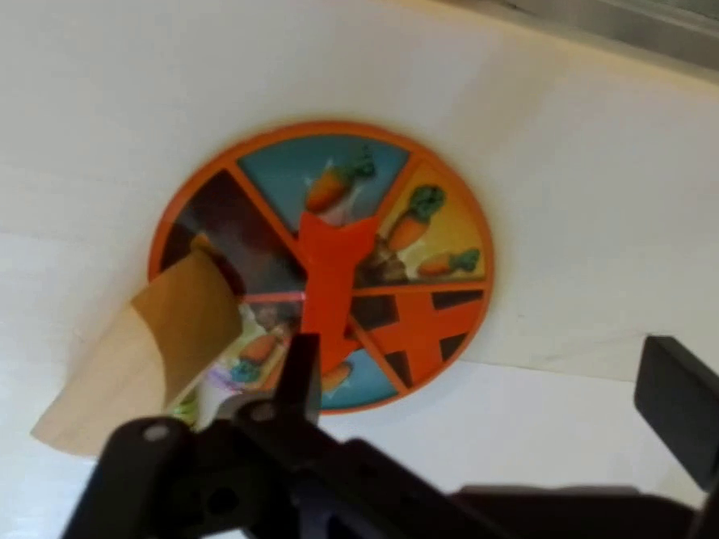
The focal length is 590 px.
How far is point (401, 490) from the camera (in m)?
0.087
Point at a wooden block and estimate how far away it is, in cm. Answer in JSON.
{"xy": [191, 323], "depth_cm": 15.1}
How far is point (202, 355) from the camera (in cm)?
15.5
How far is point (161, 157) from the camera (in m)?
0.144
